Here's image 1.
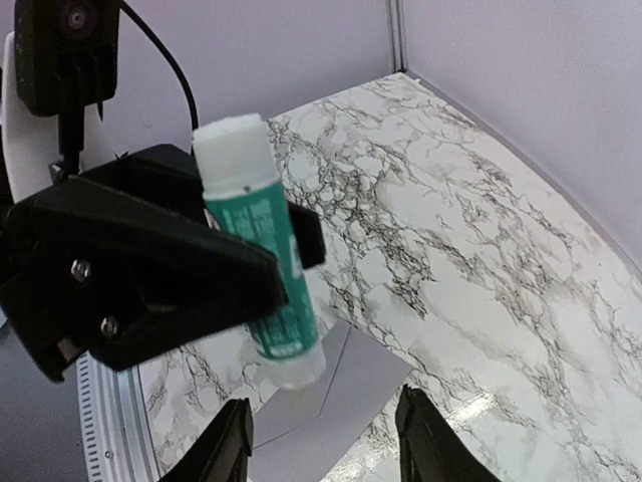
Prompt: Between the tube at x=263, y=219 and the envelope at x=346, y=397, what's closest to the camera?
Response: The tube

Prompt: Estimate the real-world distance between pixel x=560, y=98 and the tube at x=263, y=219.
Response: 56.6 centimeters

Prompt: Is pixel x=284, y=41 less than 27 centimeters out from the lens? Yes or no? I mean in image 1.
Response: No

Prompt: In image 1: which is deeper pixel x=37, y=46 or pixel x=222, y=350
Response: Pixel x=222, y=350

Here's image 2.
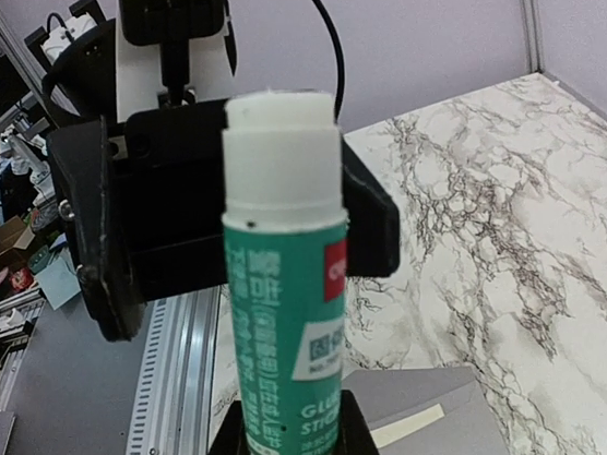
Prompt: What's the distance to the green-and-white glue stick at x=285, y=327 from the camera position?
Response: 5.5 centimeters

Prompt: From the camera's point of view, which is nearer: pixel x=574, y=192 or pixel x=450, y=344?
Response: Pixel x=450, y=344

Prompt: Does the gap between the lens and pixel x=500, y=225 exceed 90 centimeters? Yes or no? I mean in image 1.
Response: No

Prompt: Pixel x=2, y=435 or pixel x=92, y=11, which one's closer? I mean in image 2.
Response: Pixel x=92, y=11

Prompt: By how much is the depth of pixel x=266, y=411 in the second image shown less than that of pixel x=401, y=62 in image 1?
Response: 74.7 centimeters

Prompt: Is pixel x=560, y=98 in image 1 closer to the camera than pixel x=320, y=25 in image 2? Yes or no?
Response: Yes

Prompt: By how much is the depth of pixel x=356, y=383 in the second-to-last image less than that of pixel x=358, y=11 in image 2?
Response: 26.1 centimeters

